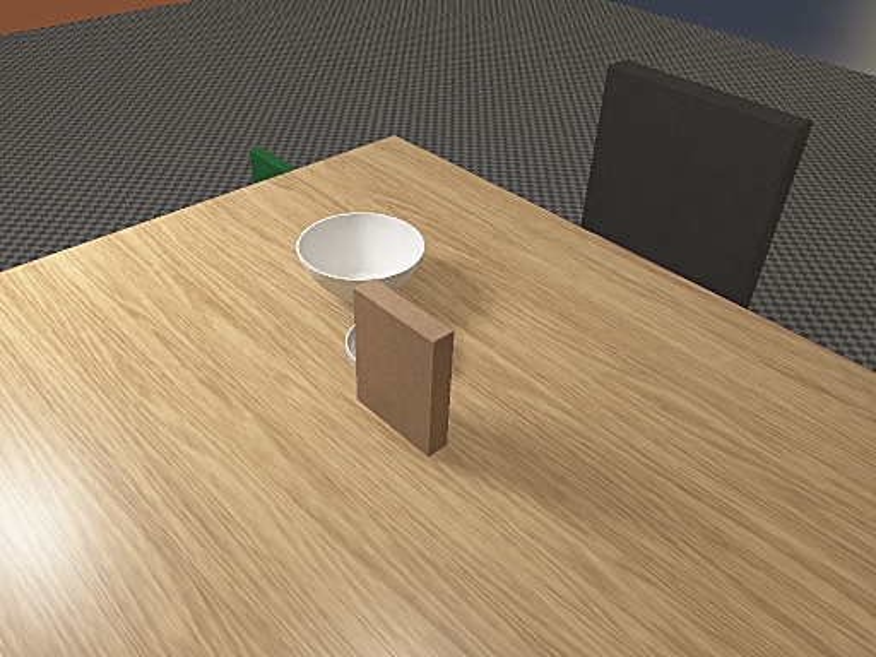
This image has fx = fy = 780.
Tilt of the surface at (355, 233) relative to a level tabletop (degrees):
60°
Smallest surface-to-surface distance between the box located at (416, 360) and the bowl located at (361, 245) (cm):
11.3 centimetres
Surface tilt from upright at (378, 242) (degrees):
34°
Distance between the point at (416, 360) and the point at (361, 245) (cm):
34.9 centimetres
